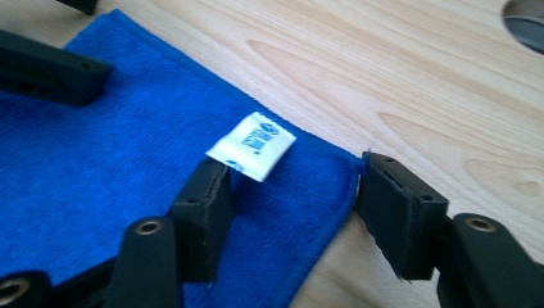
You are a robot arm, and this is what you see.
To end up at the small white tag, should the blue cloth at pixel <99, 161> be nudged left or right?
Right.

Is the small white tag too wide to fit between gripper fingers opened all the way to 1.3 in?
No.

